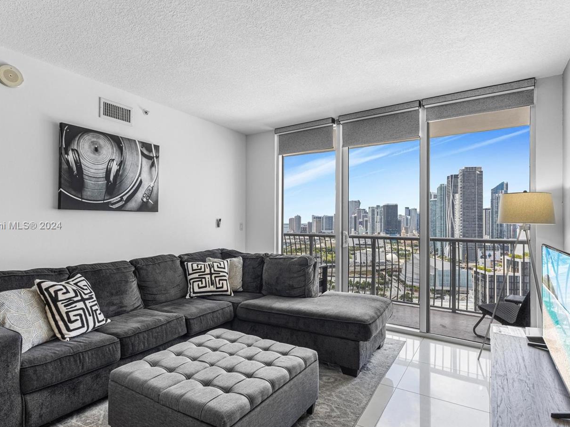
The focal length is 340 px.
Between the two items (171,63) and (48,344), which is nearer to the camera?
(48,344)

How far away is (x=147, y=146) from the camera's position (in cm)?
364

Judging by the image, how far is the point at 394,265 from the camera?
13.9 ft

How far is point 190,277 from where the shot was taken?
3496mm

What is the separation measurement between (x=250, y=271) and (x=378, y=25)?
262 cm

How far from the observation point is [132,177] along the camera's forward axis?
3.47 metres

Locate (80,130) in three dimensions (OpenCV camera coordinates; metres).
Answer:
(-1.80, -0.72, 3.05)

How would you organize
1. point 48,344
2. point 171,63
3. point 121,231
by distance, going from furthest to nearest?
point 121,231, point 171,63, point 48,344

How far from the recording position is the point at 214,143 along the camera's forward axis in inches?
180

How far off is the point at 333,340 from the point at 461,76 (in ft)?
8.50

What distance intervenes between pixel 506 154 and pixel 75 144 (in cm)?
407

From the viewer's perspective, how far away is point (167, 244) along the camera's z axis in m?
3.89

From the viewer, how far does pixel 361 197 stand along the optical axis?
425cm

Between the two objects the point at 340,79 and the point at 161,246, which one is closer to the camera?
the point at 340,79

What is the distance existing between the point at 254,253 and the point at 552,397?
3767mm

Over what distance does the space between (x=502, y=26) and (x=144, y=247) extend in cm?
361

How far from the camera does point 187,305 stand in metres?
3.12

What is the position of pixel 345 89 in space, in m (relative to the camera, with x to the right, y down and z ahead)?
(0.60, -1.22, 3.40)

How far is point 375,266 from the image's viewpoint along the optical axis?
438 cm

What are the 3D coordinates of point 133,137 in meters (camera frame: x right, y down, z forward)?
(-1.56, -0.78, 3.55)

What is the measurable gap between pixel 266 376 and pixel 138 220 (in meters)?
2.44

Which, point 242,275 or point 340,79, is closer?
point 340,79

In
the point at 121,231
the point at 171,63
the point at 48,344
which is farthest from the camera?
the point at 121,231
